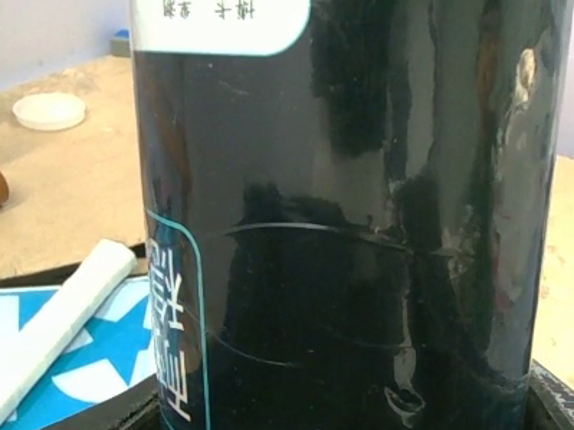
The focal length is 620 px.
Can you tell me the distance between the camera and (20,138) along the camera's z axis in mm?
655

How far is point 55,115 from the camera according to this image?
2.266ft

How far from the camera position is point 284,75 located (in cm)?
7.1

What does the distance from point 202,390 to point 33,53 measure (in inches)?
30.21

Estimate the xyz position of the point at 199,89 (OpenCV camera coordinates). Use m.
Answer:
(-0.010, -0.015, 0.077)

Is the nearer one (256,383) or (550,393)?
(256,383)

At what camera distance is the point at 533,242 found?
3.26 inches

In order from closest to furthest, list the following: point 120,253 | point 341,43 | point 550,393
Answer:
point 341,43 → point 550,393 → point 120,253

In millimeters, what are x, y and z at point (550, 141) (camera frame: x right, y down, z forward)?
(36, -10, 81)

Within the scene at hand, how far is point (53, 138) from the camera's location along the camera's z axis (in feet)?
2.164

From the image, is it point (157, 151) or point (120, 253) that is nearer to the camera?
point (157, 151)

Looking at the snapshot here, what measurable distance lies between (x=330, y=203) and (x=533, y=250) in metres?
0.032

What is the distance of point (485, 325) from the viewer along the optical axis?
79mm

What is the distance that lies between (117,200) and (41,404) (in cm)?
23.2

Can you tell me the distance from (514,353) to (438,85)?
41 millimetres

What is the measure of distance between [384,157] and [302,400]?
3.3 centimetres

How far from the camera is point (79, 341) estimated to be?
1.379 ft

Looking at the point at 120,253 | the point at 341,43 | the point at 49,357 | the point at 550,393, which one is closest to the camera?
the point at 341,43

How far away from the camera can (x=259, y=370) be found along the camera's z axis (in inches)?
3.13

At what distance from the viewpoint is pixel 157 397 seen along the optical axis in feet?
0.372

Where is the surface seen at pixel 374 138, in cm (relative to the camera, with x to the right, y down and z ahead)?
(1.0, -0.9, 7.0)

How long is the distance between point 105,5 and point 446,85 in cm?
84.1
